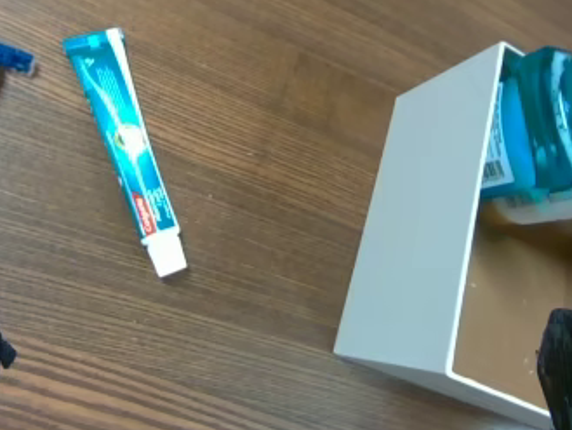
Operator: Would turning the camera left swing it toward or away from the teal laminate toothpaste tube seen at (x=94, y=49)?
Robot: toward
Operator: If the gripper pushed the teal laminate toothpaste tube seen at (x=94, y=49) sideways away from itself, which way would the teal laminate toothpaste tube seen at (x=94, y=49) slide, right or left, from the camera's view?
Robot: left
